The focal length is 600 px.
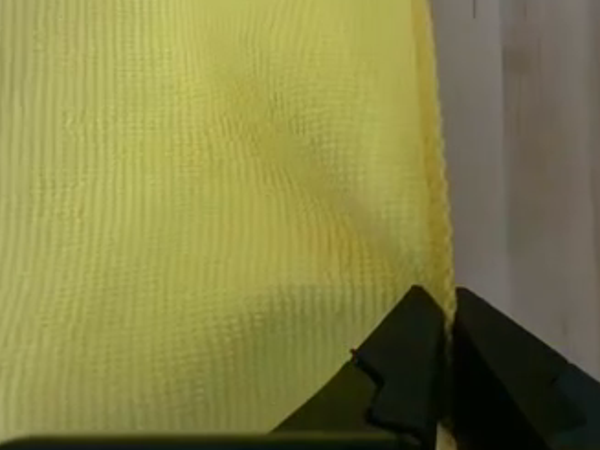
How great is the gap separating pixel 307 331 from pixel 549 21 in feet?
0.481

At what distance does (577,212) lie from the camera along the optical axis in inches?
8.29

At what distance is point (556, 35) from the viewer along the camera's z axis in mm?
207

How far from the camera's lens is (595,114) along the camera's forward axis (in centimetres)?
21.5

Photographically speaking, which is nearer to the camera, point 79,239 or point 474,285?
point 79,239

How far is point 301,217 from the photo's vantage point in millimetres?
150

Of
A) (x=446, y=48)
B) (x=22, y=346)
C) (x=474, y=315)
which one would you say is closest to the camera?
(x=474, y=315)

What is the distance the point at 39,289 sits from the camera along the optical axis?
0.448ft

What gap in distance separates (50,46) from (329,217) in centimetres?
7.4

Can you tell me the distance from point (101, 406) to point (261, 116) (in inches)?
3.00

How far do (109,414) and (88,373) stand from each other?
0.033 ft

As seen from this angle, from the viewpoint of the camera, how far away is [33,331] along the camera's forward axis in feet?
0.444

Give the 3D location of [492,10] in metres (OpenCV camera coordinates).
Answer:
(0.066, -0.074, 0.195)

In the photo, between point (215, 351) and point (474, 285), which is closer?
point (215, 351)

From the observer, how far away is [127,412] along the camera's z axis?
140mm

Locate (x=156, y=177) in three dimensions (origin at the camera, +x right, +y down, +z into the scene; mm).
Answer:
(-33, -11, 146)

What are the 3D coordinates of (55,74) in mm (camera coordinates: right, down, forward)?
(-54, -34, 140)

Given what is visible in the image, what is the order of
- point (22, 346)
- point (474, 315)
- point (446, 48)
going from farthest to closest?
point (446, 48)
point (22, 346)
point (474, 315)

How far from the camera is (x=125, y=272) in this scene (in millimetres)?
142

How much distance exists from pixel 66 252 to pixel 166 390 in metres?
0.038

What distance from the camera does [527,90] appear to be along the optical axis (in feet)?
0.661

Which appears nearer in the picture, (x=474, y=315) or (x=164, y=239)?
(x=474, y=315)

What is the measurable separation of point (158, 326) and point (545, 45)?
0.532ft
